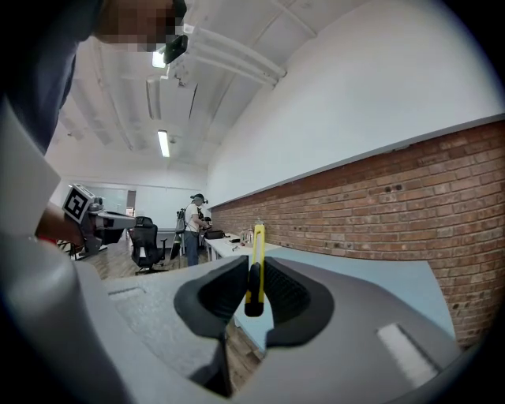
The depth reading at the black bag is 1794 mm.
